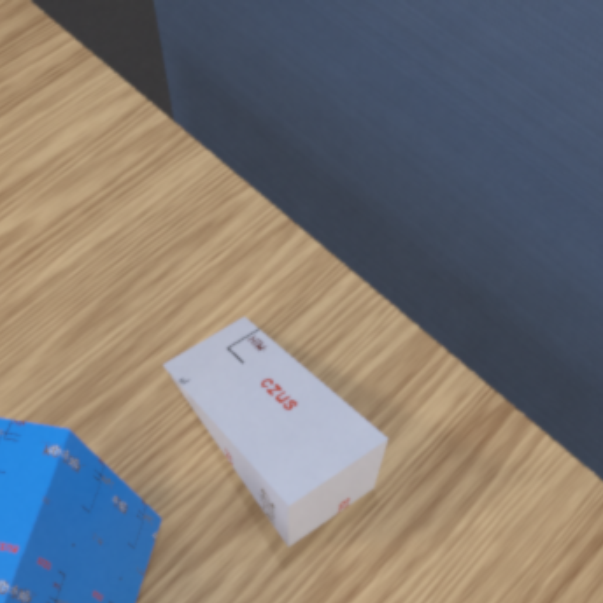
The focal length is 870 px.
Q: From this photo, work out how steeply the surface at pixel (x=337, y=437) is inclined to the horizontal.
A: 31 degrees
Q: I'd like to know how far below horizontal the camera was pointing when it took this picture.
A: 61 degrees
